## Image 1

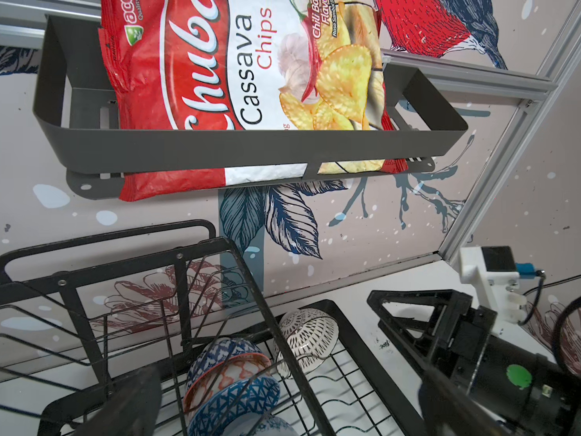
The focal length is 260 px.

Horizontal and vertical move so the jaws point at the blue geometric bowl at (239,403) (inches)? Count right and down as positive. -2.0, +8.0
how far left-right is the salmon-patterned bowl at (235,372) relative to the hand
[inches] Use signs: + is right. -2.3
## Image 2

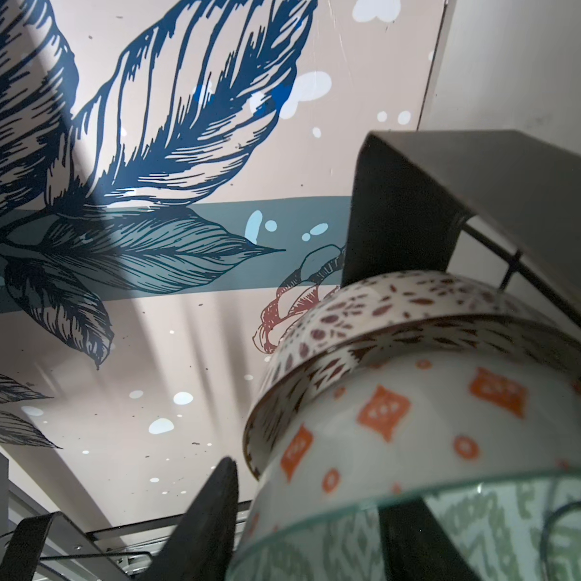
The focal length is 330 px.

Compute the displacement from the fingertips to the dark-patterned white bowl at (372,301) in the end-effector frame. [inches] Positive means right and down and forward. +0.7, -1.8, +0.6
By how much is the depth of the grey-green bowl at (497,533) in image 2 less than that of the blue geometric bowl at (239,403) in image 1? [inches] 6.6
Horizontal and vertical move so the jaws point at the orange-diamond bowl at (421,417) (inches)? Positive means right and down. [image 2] +0.9, -1.6
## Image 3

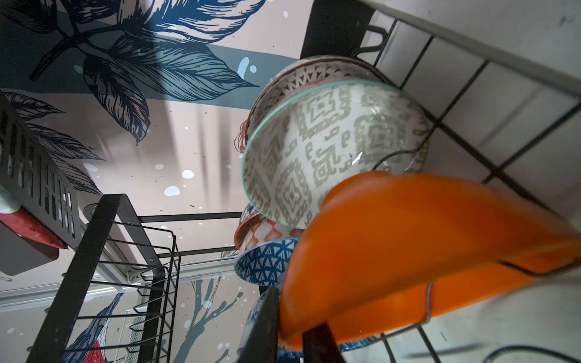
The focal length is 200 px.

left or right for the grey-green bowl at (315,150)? right
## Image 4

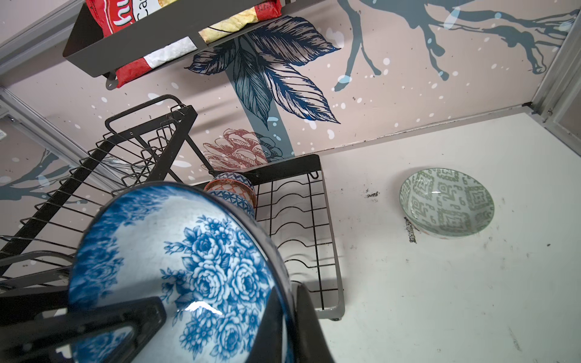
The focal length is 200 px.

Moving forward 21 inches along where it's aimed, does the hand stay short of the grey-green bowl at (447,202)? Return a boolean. false
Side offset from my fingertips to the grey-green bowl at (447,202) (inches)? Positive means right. +10.8
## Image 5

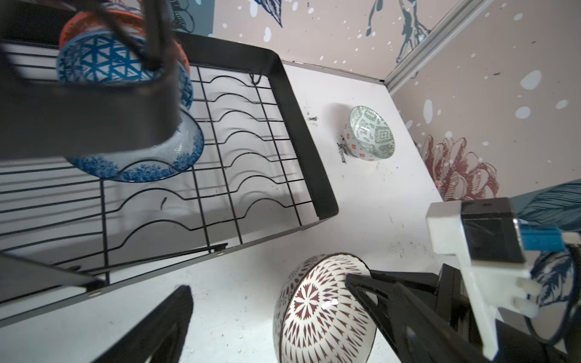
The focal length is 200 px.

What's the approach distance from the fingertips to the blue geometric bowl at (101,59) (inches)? 6.4
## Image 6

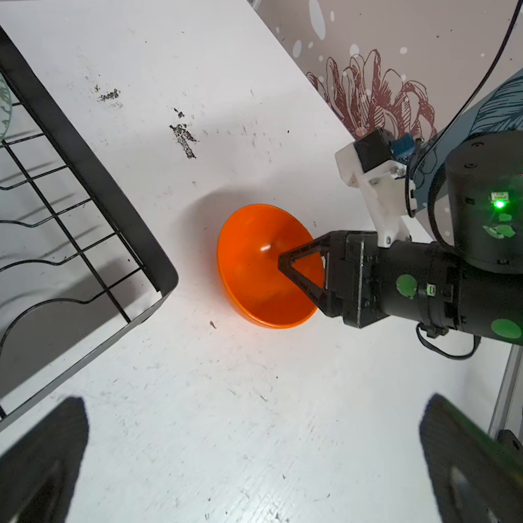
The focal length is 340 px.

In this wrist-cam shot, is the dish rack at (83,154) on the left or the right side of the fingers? left
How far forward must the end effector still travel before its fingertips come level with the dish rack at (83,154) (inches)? 8.2
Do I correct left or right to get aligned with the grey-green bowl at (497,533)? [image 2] right
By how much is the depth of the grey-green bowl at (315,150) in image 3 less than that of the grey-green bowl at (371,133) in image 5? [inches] 12.1
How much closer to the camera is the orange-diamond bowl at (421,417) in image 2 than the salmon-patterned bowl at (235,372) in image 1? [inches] 9.7
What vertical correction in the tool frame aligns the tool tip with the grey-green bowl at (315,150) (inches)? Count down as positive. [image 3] -1.3
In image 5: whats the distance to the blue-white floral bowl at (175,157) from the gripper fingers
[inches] 8.9
